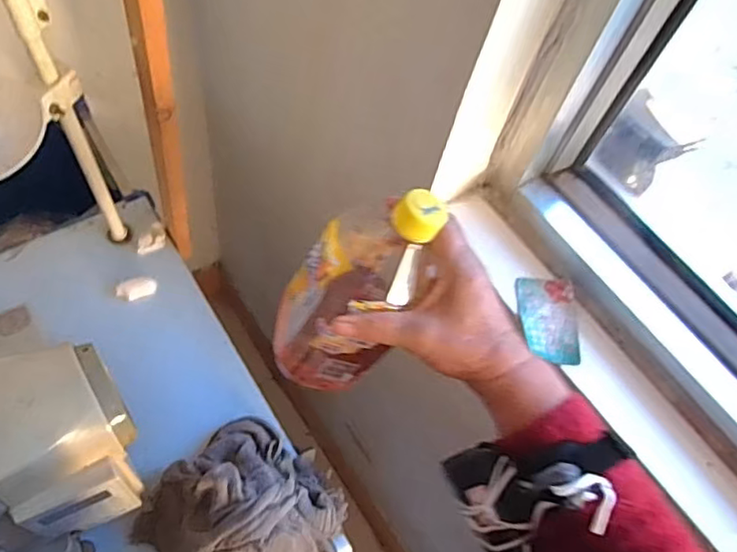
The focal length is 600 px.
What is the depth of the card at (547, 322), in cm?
56.0
